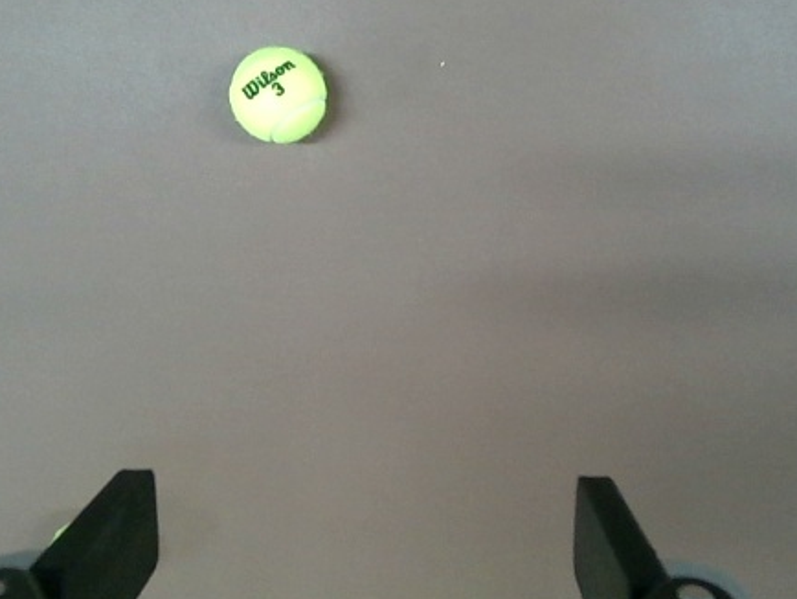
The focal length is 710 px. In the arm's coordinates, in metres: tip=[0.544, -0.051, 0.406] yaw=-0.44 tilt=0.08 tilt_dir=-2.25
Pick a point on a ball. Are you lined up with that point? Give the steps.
Ball: at (278, 83)
Where the gripper would land: (409, 238)
Error right in the image ≈ -0.087 m
Error up in the image ≈ 0.119 m
Image right, in the arm's axes = (cos(yaw), sin(yaw)) = (cos(-0.44), sin(-0.44)) = (0.905, -0.426)
Image up, in the arm's axes = (-sin(yaw), cos(yaw)) = (0.426, 0.905)
Move = error right × image right + error up × image up = -0.087 × (0.905, -0.426) + 0.119 × (0.426, 0.905) = (-0.028, 0.145) m
New position = tip + move = (0.544, -0.051) + (-0.028, 0.145) = (0.516, 0.094) m
Distance to move = √((-0.028)² + 0.145²) = 0.148 m
Lined up (within 0.02 m)? 0.148 ≥ 0.02, so no
